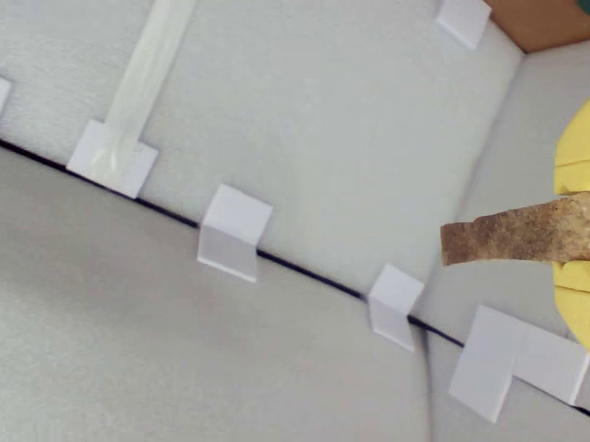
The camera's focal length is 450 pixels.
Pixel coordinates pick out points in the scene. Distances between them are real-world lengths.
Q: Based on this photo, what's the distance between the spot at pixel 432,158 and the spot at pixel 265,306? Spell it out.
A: thirty-four centimetres
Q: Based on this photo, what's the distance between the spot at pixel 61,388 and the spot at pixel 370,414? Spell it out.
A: thirty-two centimetres
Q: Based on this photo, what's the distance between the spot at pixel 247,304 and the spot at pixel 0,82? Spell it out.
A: thirty-four centimetres
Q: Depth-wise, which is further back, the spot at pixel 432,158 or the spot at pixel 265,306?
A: the spot at pixel 432,158
